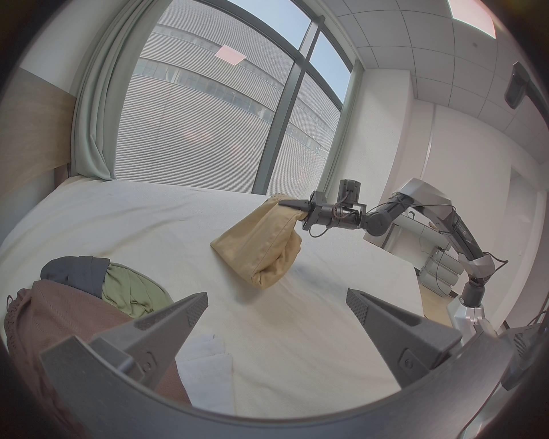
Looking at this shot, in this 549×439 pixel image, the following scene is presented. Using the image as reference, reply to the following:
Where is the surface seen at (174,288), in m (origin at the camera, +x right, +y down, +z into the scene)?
(-0.197, 0.136, 0.244)

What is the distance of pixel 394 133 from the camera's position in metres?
1.477

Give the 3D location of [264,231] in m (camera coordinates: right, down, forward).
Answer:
(-0.021, 0.025, 0.308)

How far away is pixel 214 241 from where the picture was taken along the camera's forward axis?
41.2cm

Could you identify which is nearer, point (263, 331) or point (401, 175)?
point (263, 331)

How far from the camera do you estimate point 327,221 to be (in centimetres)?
35.1

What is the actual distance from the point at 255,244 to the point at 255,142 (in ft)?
4.411

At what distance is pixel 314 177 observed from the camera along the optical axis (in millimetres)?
2020

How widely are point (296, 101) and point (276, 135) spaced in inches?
19.39

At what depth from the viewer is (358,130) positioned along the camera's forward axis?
5.769 ft

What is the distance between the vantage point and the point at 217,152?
1.152 meters

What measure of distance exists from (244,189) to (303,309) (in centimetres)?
135.7

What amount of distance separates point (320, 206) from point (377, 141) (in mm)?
2115

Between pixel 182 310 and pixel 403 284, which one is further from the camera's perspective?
pixel 403 284

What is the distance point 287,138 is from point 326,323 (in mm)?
1633

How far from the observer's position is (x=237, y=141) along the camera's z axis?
122.9 centimetres

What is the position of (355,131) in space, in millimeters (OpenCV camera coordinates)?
(1169, -1282, 1780)

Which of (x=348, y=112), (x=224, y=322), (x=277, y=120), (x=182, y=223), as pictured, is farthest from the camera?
(x=348, y=112)

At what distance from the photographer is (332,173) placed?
6.551ft

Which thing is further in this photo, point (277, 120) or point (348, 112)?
point (348, 112)

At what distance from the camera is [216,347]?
173 millimetres

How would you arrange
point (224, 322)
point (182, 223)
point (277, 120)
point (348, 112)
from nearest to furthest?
point (224, 322)
point (182, 223)
point (277, 120)
point (348, 112)

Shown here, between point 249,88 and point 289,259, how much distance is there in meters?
1.497
